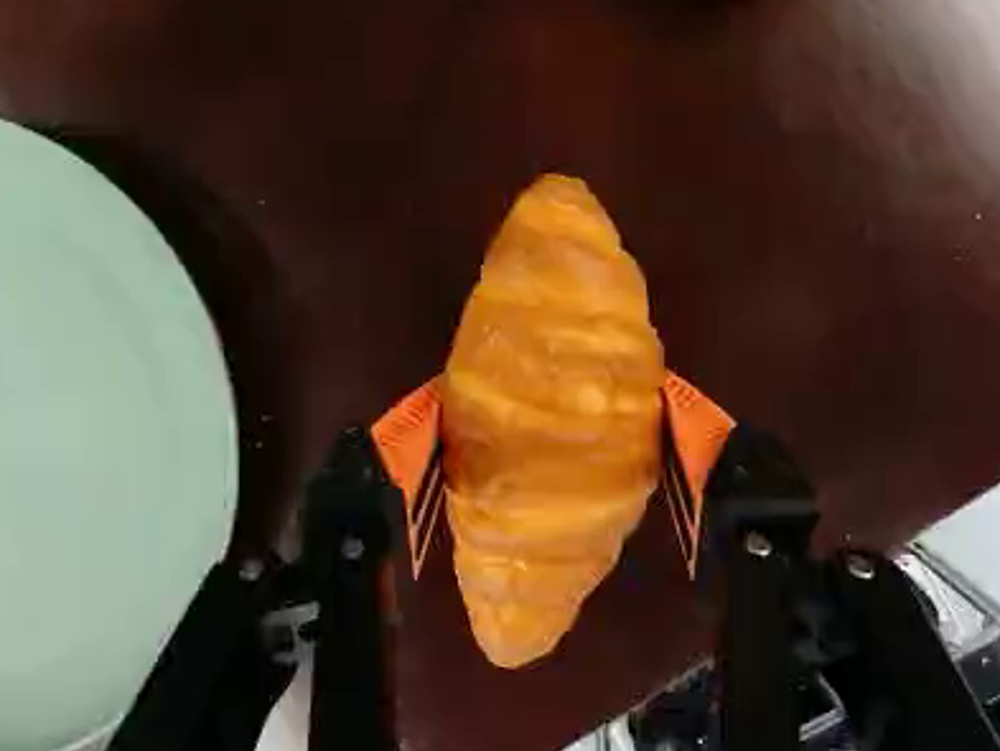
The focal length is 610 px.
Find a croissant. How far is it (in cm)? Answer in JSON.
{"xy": [555, 372], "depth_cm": 15.4}
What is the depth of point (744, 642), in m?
0.106
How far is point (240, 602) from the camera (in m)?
0.113
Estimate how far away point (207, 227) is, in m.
0.235
